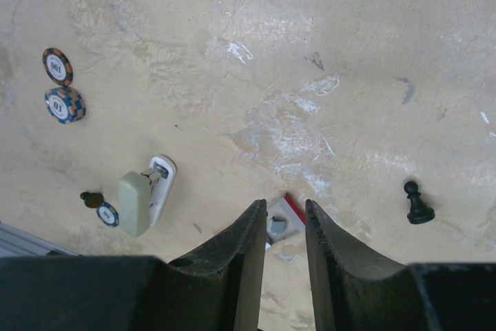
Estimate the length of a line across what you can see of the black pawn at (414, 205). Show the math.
True size ≈ 3.1 cm
Endpoints: (404, 188), (425, 222)
Size in the image = √((425 − 404)² + (222 − 188)²) = 40 px
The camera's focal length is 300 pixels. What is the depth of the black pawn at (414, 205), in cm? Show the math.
Depth = focal length × true size ÷ size in the image = 300 × 3.1 ÷ 40 = 23.2 cm
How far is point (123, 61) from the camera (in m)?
0.294
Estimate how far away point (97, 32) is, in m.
0.291
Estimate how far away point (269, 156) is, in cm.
28.1
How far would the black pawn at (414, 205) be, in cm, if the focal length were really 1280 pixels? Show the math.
Depth = focal length × true size ÷ size in the image = 1280 × 3.1 ÷ 40 = 99.2 cm
